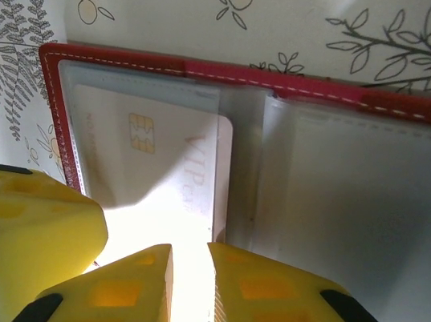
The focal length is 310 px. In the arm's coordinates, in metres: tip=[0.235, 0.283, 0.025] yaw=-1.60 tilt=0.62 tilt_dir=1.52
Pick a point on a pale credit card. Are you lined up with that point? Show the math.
Pale credit card: at (160, 156)
Going straight down, the gripper lands at: (200, 246)
Gap right in the image ≈ -0.013 m
Gap up in the image ≈ 0.030 m
Image right, in the arm's axes = (cos(yaw), sin(yaw)) = (cos(-1.60), sin(-1.60)) = (-0.029, -1.000)
Image up, in the arm's axes = (-sin(yaw), cos(yaw)) = (1.000, -0.029)
Move = gap right * image right + gap up * image up = -0.013 * (-0.029, -1.000) + 0.030 * (1.000, -0.029) = (0.030, 0.012) m
Target = tip + move = (0.235, 0.283) + (0.030, 0.012) = (0.265, 0.295) m
Length of the move = sqrt(0.030^2 + 0.012^2) = 0.032 m
Lined up (within 0.02 m)? 0.032 >= 0.02, so no
